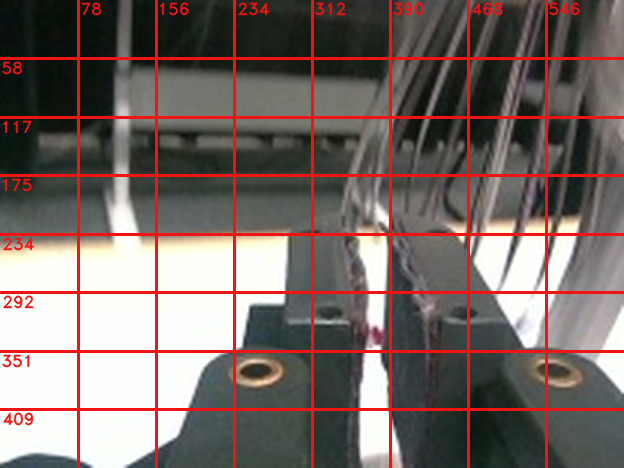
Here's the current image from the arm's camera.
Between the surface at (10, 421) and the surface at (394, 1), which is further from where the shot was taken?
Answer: the surface at (394, 1)
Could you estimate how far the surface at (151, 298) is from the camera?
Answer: 0.38 m
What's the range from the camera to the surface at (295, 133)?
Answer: 1.81 m
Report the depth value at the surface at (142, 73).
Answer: 1.58 m
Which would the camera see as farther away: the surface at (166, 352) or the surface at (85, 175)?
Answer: the surface at (85, 175)
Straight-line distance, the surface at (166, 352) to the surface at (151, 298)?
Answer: 0.05 m
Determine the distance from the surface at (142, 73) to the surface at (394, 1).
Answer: 0.83 m
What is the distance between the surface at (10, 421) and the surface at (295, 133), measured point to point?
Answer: 1.56 m
